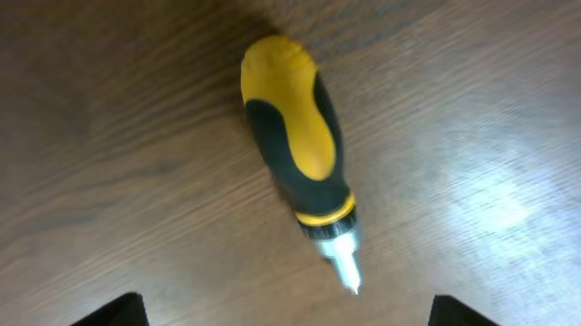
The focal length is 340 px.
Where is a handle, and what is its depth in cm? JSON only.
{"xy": [291, 115], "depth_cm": 10.9}
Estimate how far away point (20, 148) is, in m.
0.152
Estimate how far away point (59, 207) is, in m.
0.164
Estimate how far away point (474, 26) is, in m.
0.121
